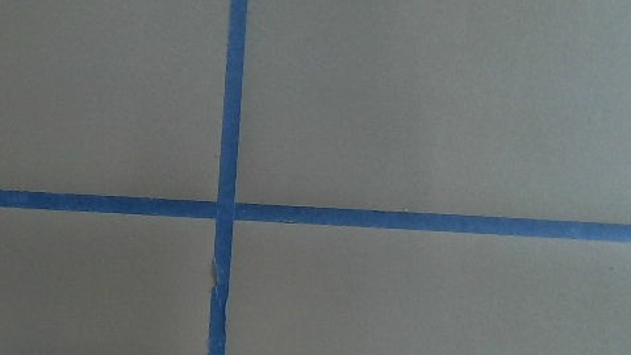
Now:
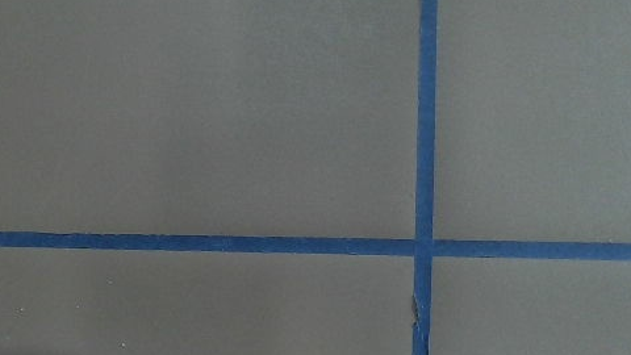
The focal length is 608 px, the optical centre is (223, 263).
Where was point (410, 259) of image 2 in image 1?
[212, 222]
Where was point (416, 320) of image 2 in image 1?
[214, 285]
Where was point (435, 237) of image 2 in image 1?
[238, 200]
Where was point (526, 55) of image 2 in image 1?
[335, 18]
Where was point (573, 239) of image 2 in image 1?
[372, 208]
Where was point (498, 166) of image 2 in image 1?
[303, 130]
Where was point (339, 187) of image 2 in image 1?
[143, 144]
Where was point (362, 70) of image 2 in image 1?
[171, 22]
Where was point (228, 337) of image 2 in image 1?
[20, 298]
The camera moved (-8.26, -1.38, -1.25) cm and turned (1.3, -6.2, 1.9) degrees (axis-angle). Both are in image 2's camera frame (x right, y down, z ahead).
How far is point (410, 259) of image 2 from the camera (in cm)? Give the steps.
In image 1: (212, 222)
Lens distortion: small
Corrected for the turn = (212, 222) rotated by (-1.3, 6.2, -1.9) degrees = (277, 235)
Shift in x = 277 − 410 = -133 px
Pixels from centre = 277 − 223 = 54 px
Depth = (focal length × move right − pixels from centre × move ahead) ÷ shift = (608 × (-8.26) − 54 × (-1.25)) ÷ (-133) = (-5022.08 − (-67.5)) ÷ (-133) = -4954.58 ÷ (-133) = 37.3 cm
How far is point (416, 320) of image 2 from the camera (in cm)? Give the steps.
In image 1: (214, 285)
Lens distortion: small
Corrected for the turn = (214, 285) rotated by (-1.3, 6.2, -1.9) degrees = (281, 298)
Shift in x = 281 − 416 = -135 px
Pixels from centre = 281 − 223 = 58 px
Depth = (focal length × move right − pixels from centre × move ahead) ÷ shift = (608 × (-8.26) − 58 × (-1.25)) ÷ (-135) = (-5022.08 − (-72.5)) ÷ (-135) = -4949.58 ÷ (-135) = 36.7 cm
